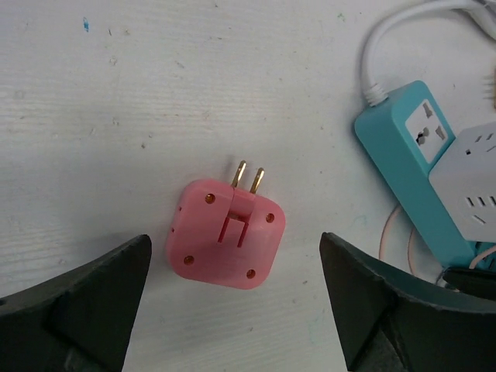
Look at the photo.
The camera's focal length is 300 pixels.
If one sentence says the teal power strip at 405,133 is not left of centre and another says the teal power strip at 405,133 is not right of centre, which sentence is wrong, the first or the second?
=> the second
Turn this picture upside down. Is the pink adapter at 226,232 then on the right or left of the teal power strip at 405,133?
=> right
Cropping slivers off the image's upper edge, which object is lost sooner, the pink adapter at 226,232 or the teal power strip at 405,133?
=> the teal power strip
